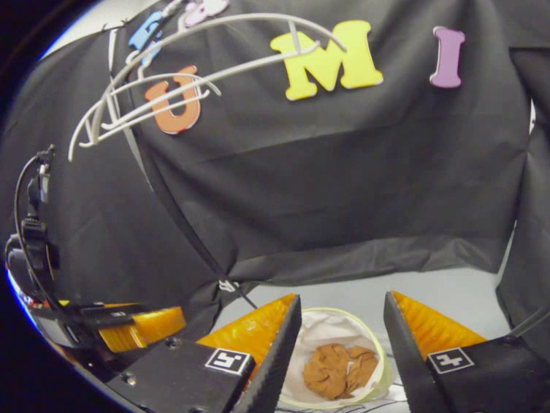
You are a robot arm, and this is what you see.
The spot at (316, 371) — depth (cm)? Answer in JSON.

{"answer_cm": 55.7}

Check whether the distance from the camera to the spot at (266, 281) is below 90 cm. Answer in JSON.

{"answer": false}

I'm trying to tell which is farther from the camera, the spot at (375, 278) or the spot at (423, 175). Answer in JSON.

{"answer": "spot at (375, 278)"}

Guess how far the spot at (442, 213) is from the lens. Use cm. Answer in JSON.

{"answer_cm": 86.1}

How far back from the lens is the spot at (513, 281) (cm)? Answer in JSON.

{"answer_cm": 47.5}

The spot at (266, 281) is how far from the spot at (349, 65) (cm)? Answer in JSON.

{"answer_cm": 121.7}

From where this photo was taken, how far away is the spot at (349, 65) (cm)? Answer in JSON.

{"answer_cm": 62.0}

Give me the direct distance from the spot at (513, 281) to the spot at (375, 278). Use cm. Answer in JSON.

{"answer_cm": 65.0}

